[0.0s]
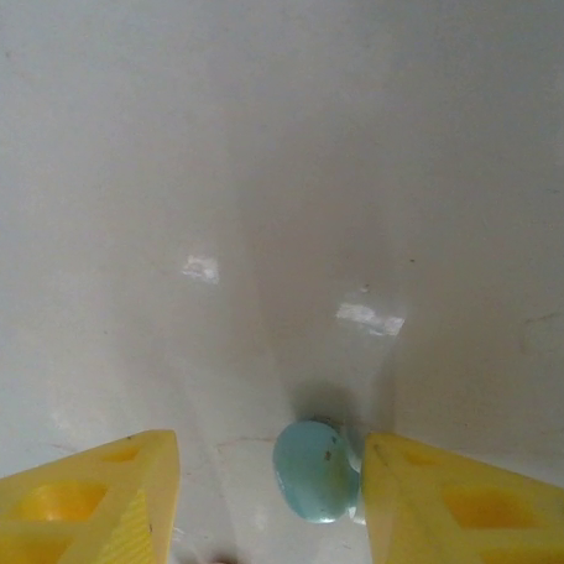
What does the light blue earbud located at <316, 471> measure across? approximately 0.015 metres
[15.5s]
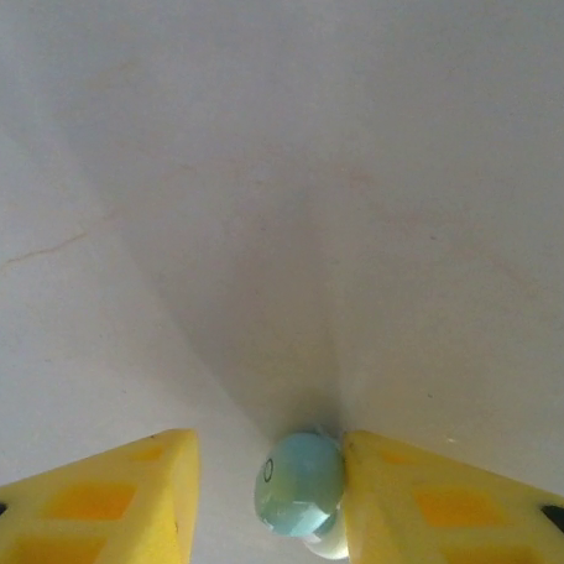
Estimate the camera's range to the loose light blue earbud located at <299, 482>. approximately 0.082 metres
